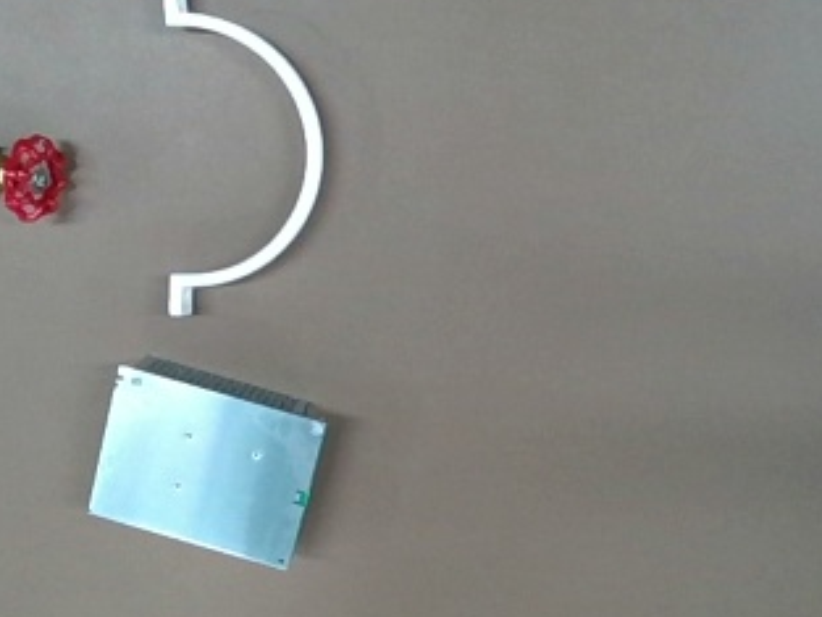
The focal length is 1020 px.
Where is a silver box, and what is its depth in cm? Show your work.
Pixel: (208, 455)
Edges: (106, 431), (311, 490)
Size in pixels = sqrt((311 - 106)^2 + (490 - 431)^2) = 213 px
Real size ≈ 13.0 cm
Distance from the camera = focal length * real size / size in pixels = 1020 * 13.0 / 213 = 62.3 cm
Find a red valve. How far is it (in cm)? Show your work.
Pixel: (32, 171)
Edges: (36, 135), (36, 219)
Size in pixels = 219 - 135 = 84 px
Real size ≈ 5.0 cm
Distance from the camera = focal length * real size / size in pixels = 1020 * 5.0 / 84 = 60.7 cm
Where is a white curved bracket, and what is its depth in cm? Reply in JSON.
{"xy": [179, 14], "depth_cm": 59.6}
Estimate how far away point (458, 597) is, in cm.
65.2
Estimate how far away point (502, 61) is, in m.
0.60
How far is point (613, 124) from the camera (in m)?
0.60
